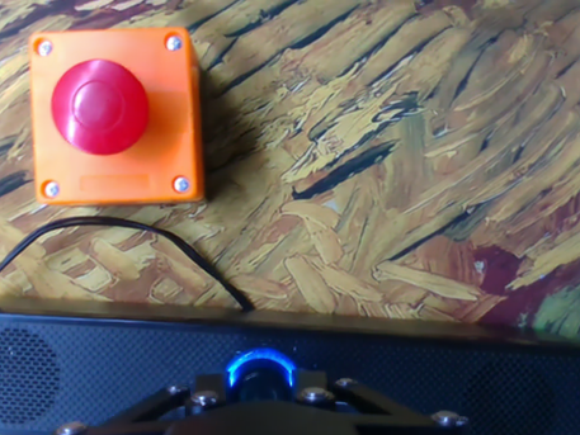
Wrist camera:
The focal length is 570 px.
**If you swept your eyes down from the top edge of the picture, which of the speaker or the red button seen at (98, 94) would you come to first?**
the red button

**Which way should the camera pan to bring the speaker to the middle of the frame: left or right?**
left

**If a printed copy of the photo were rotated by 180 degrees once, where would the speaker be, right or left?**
right

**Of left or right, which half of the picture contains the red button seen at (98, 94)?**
left

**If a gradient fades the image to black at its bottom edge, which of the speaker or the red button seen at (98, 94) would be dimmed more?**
the speaker

